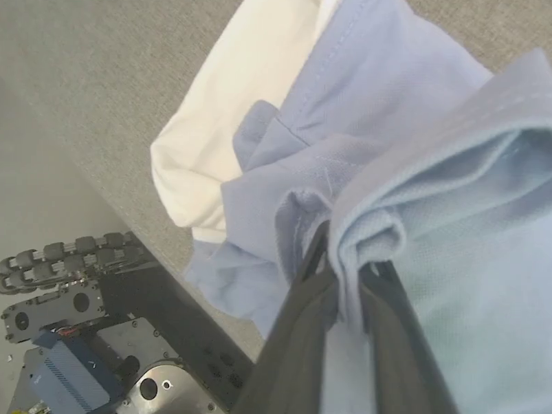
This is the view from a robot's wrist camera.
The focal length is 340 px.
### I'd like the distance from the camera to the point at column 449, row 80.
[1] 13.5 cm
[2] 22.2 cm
1

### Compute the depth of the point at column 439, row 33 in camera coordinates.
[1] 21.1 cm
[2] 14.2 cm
2

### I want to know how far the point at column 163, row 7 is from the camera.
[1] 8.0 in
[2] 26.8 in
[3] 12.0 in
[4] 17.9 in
1

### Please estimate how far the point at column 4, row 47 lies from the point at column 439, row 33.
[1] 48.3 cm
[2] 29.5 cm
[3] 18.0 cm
2

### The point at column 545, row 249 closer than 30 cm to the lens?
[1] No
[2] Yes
2

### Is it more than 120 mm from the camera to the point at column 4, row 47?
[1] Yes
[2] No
1

